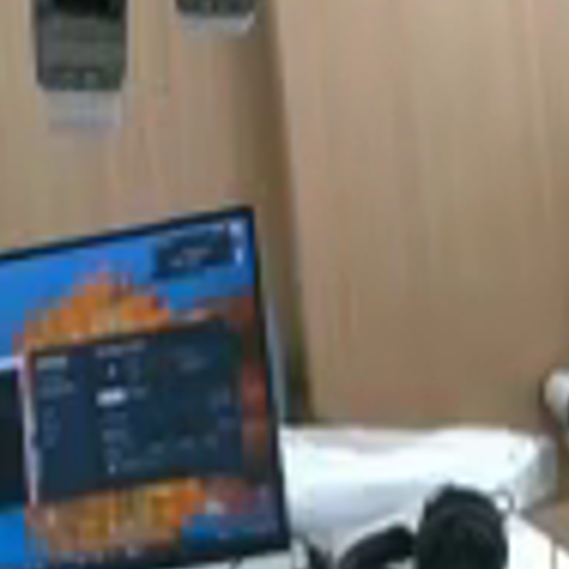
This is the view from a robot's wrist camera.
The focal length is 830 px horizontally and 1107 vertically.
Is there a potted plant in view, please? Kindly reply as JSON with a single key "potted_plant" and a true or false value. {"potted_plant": false}
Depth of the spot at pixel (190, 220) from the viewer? The depth is 1060mm.
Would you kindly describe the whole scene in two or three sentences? A screen at the lower left shows a dark window over a blue and orange background, with wood-toned panels behind it. To its right are a white surface or covering and a dark, rounded object near the bottom edge. Two dark and pale objects are partly visible against the panel at the upper left, and the whole image is quite blurry.
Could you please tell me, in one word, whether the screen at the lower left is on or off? On
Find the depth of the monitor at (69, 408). It's 1042mm away.
